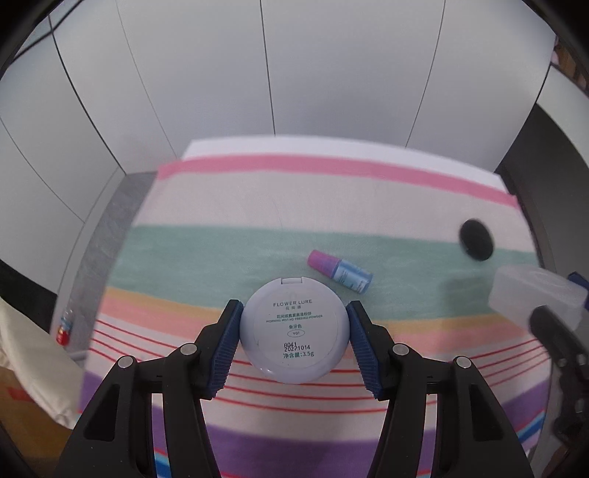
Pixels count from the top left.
I'd like the distance from the camera to the pink cap at x=322, y=261. I need it in meters. Answer: Approx. 0.190 m
Which of point x=451, y=360 and the striped cloth at x=257, y=206 is at the greater distance from the camera? Answer: The striped cloth at x=257, y=206
How far does the round white powder compact at x=293, y=331 lie from the point of view of this shot? I need it in meters. Answer: Approx. 0.106 m
From the camera's viewpoint, is point x=243, y=410 closer in than point x=384, y=343? Answer yes or no. Answer: No
